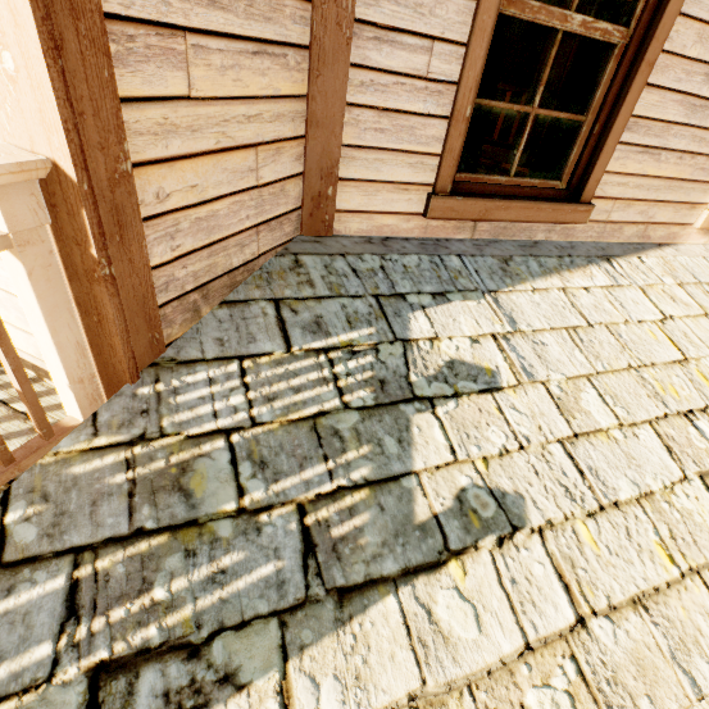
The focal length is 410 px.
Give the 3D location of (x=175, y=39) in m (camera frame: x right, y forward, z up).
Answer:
(-0.52, 1.26, 0.92)

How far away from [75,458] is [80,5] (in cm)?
120

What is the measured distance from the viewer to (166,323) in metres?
1.62

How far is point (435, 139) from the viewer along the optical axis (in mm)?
2212

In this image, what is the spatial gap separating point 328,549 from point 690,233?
12.9 feet

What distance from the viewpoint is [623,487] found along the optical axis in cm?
171

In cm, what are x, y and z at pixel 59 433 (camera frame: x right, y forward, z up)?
(-103, 148, -28)

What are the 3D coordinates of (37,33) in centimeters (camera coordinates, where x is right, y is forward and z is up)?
(-67, 94, 68)

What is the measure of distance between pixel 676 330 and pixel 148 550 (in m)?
3.09

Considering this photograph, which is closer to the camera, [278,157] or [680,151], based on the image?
[278,157]

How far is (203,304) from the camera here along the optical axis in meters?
1.77

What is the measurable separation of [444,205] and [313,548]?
6.44 feet

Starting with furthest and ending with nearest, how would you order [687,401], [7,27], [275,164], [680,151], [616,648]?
[680,151] → [687,401] → [275,164] → [616,648] → [7,27]

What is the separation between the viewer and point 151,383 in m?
1.54

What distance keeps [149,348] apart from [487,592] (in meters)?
1.47

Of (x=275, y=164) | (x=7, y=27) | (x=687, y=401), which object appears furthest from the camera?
(x=687, y=401)

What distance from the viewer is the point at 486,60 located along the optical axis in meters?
2.31

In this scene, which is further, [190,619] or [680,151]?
[680,151]

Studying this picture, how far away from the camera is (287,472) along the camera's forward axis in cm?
144

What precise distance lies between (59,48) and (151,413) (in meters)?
1.02

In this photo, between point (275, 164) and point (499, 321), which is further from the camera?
point (499, 321)

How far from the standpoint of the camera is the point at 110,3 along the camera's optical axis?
1074 millimetres

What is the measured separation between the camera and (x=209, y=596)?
1.17 metres
